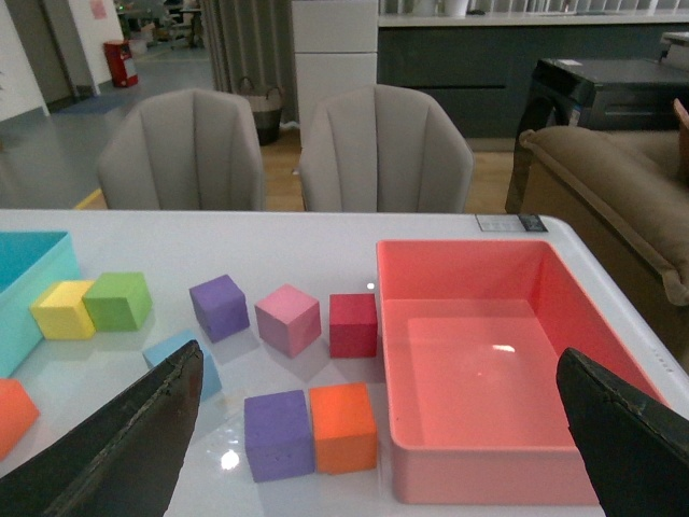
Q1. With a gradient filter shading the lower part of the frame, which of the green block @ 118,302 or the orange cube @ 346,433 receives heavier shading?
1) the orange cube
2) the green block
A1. 1

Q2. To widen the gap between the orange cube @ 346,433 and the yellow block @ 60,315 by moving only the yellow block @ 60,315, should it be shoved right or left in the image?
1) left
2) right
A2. 1

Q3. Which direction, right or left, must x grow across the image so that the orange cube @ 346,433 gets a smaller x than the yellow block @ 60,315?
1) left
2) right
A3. 1

